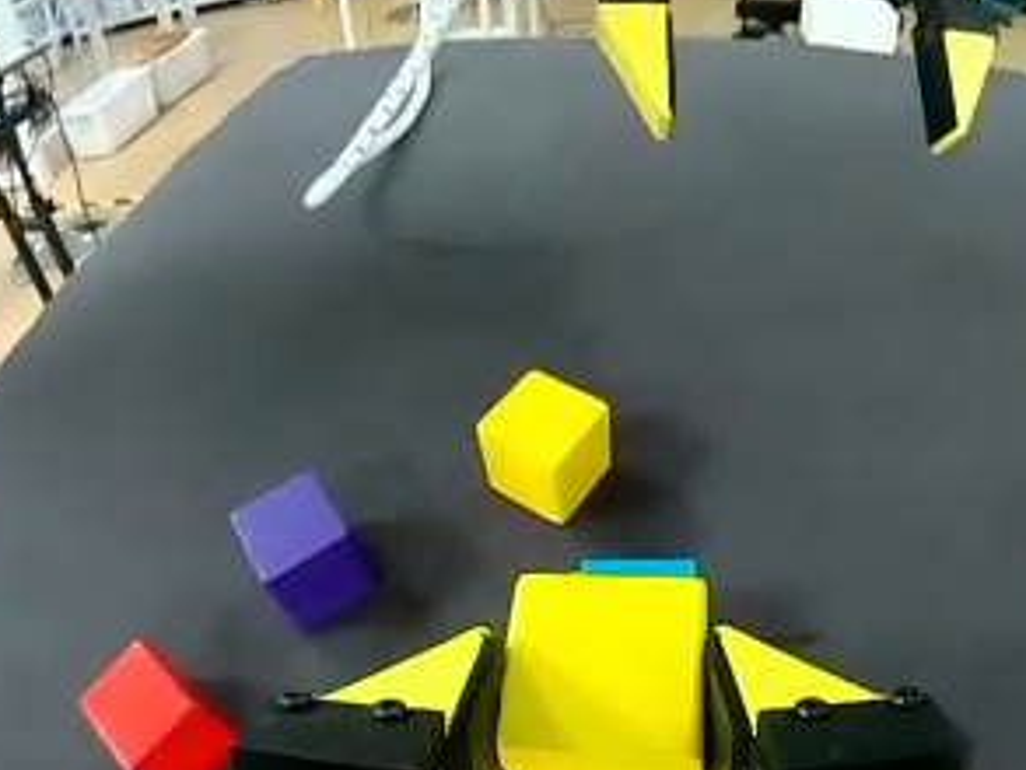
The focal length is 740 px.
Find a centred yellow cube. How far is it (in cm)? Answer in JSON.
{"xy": [548, 439], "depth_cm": 21.9}
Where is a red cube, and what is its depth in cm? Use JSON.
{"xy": [152, 719], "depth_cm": 14.7}
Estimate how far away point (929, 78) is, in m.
0.21
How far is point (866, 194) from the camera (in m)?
0.38
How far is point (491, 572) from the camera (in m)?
0.22
